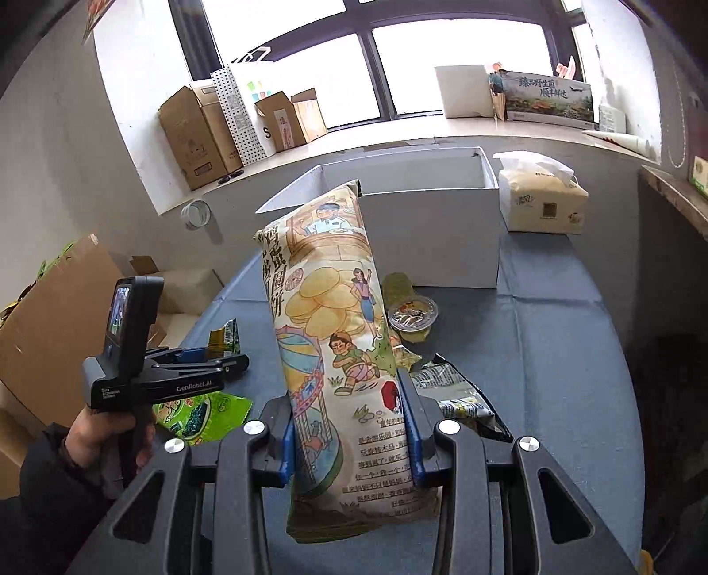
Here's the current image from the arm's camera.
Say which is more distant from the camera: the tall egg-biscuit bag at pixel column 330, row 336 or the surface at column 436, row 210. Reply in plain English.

Between the tall egg-biscuit bag at pixel column 330, row 336 and the surface at column 436, row 210, the one lying at greater depth is the surface at column 436, row 210.

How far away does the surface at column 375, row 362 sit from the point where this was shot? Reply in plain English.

From the viewpoint of this photo, the surface at column 375, row 362 is 90 millimeters away.

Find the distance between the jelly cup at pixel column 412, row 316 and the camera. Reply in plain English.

Relative to the camera, the jelly cup at pixel column 412, row 316 sits at a depth of 247 millimeters.

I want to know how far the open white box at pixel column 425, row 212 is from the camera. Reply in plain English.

The open white box at pixel column 425, row 212 is at a depth of 249 millimeters.

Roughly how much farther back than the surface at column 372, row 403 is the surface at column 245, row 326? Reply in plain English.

With the surface at column 372, row 403 set to zero depth, the surface at column 245, row 326 sits at 267 millimeters.

